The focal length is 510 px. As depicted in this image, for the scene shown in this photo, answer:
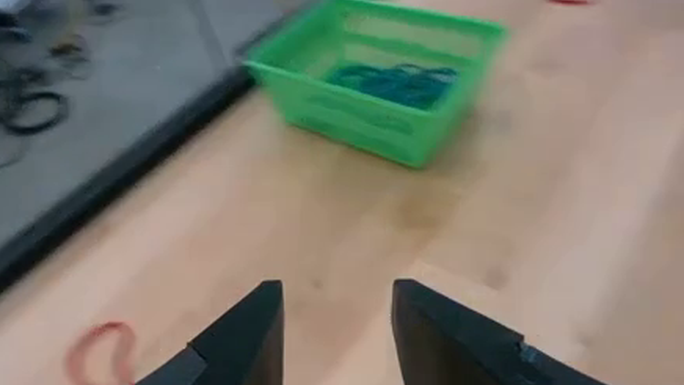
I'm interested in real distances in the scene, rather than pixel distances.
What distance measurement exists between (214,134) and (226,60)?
1833mm

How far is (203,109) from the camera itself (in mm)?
403

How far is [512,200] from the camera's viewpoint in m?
0.325

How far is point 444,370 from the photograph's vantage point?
0.259 feet

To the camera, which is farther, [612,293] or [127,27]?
[127,27]

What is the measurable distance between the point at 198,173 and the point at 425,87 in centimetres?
18.0

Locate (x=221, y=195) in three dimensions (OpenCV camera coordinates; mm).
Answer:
(-85, 2, 352)

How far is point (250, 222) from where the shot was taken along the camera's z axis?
0.331m

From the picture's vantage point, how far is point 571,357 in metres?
0.250

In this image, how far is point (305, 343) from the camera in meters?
0.265

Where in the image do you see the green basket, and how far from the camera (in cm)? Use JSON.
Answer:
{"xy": [380, 73], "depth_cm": 41.7}

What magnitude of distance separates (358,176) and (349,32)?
5.72 inches

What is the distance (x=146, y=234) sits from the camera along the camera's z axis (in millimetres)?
331

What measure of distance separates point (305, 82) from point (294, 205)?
0.082m

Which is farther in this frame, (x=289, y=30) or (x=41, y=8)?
(x=41, y=8)

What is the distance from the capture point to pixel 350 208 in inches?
13.08

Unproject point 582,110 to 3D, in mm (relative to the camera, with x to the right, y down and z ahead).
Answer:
(169, -57, 381)

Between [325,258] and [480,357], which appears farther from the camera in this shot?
[325,258]
